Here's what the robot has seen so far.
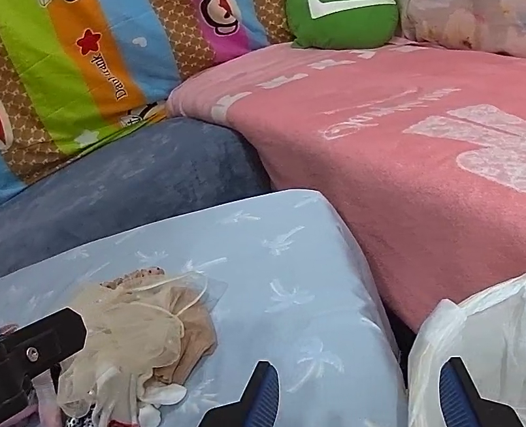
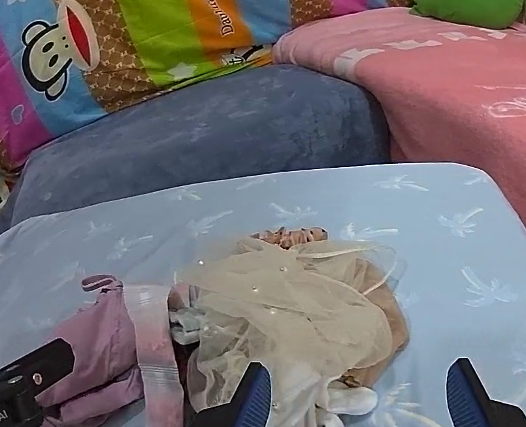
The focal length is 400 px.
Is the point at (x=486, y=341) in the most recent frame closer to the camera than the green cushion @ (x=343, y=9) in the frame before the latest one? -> Yes.
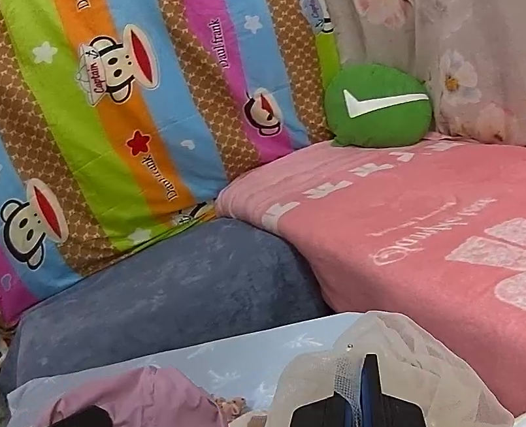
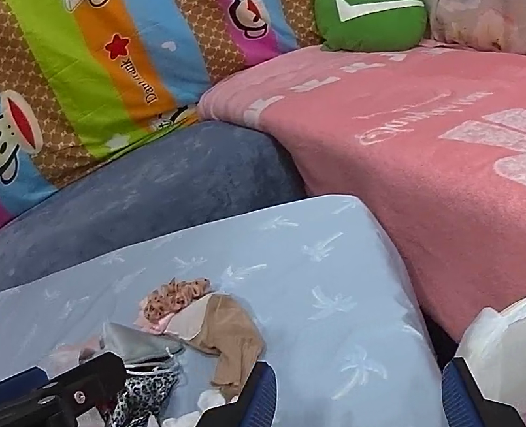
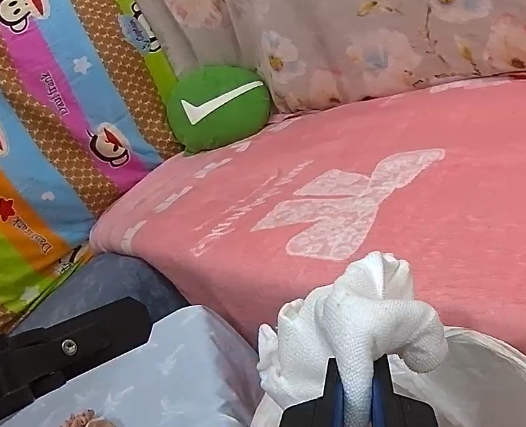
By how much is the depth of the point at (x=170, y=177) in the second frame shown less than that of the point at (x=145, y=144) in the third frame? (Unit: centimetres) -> 41.4 centimeters.
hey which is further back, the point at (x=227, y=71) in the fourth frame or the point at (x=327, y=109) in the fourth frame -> The point at (x=227, y=71) in the fourth frame.
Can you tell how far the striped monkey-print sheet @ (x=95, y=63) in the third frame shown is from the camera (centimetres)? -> 93.5 centimeters.
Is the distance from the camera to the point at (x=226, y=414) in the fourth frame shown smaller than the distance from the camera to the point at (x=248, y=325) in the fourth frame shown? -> Yes.
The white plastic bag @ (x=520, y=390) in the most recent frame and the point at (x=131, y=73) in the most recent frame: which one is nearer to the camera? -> The white plastic bag @ (x=520, y=390) in the most recent frame.
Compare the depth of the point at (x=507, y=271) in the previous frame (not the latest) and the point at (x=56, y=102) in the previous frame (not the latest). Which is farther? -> The point at (x=56, y=102) in the previous frame (not the latest).
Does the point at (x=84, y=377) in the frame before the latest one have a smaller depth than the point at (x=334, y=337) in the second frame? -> Yes.
